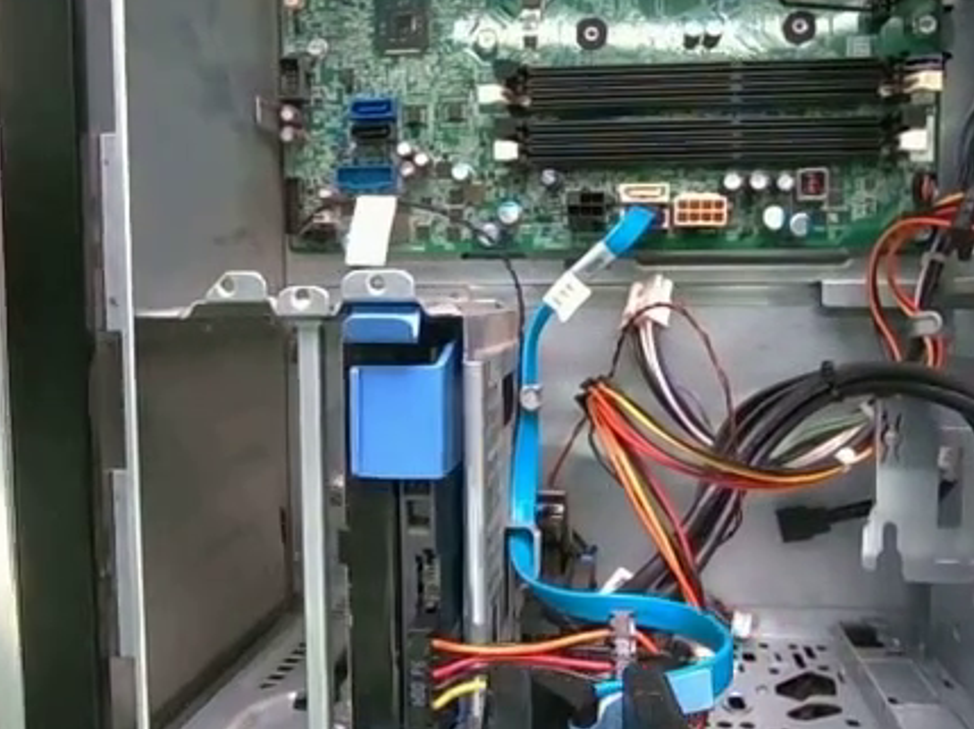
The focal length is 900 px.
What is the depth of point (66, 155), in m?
0.19
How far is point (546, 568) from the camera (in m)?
0.32
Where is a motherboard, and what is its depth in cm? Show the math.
Location: (557, 23)
Edges: (282, 27), (943, 27)
Size in the image = 943 − 282 = 661 px
Physical size ≈ 24.1 cm
Distance = focal length × physical size ÷ size in the image = 900 × 24.1 ÷ 661 = 32.8 cm
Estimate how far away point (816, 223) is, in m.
0.32
